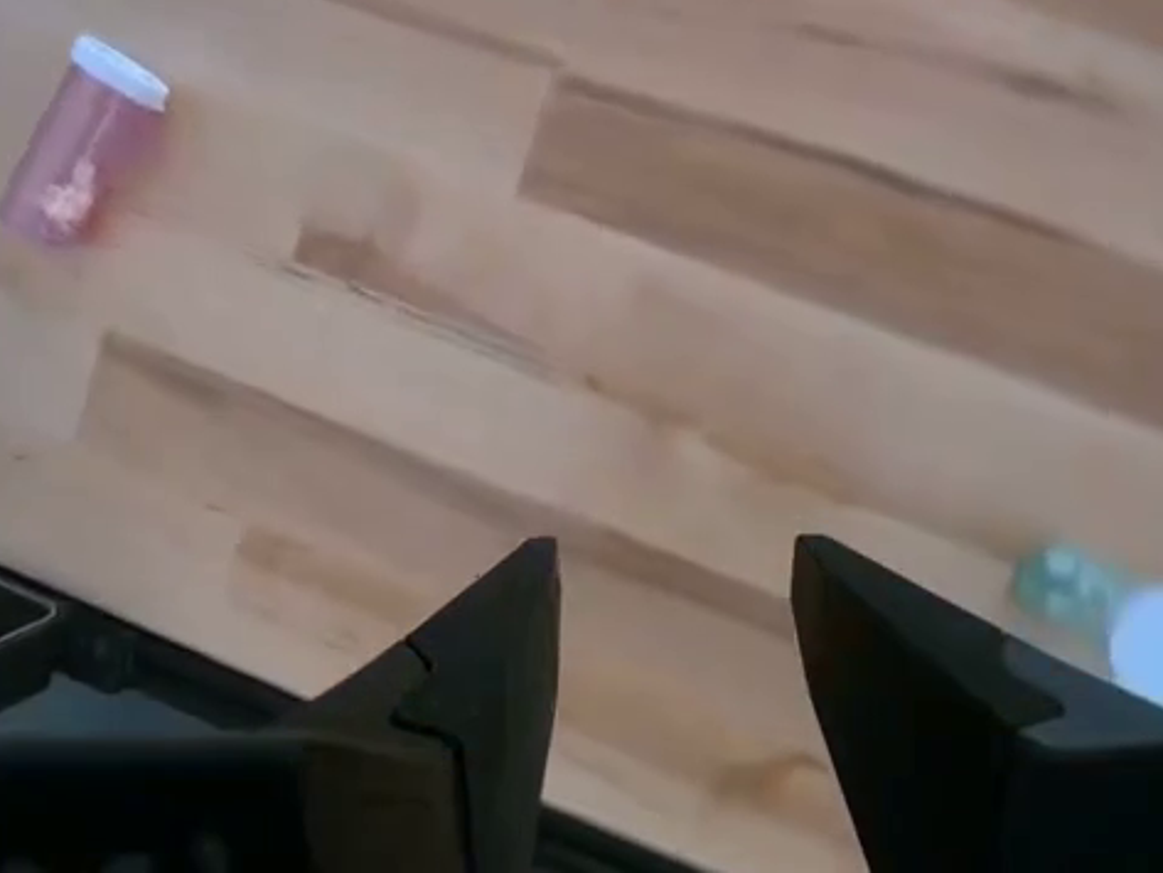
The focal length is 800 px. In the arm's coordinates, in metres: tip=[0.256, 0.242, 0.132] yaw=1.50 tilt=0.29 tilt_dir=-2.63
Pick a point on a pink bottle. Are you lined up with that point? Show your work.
Pink bottle: at (97, 126)
Where the gripper would land: (723, 439)
Error right in the picture: about -0.204 m
Error up in the picture: about 0.100 m
Picture right, in the arm's axes = (cos(yaw), sin(yaw)) = (cos(1.50), sin(1.50)) = (0.071, 0.997)
Picture up, in the arm's axes = (-sin(yaw), cos(yaw)) = (-0.997, 0.071)
Move = error right * picture right + error up * picture up = -0.204 * (0.071, 0.997) + 0.100 * (-0.997, 0.071) = (-0.114, -0.196) m
New position = tip + move = (0.256, 0.242) + (-0.114, -0.196) = (0.142, 0.046) m
Distance to move = sqrt((-0.114)^2 + (-0.196)^2) = 0.227 m
Lined up (within 0.02 m)? 0.227 >= 0.02, so no
